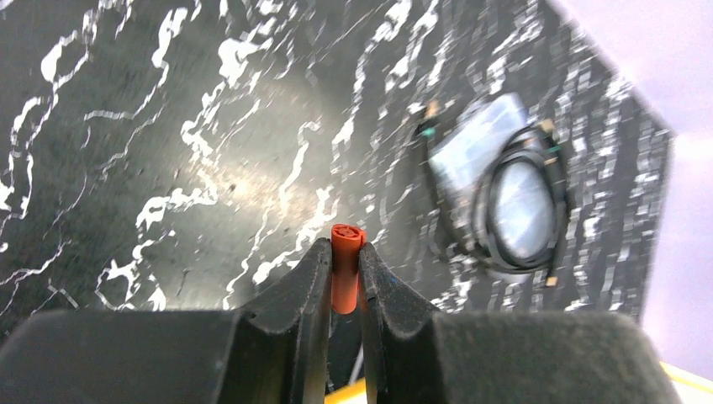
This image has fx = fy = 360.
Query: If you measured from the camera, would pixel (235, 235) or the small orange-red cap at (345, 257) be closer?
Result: The small orange-red cap at (345, 257).
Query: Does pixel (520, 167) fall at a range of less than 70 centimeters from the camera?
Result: Yes.
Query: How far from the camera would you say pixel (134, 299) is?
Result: Approx. 28.4 centimeters.
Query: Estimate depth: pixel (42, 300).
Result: Approx. 25.6 centimeters.
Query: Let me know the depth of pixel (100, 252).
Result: Approx. 27.3 centimeters.
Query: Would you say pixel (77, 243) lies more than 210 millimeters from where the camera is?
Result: Yes.
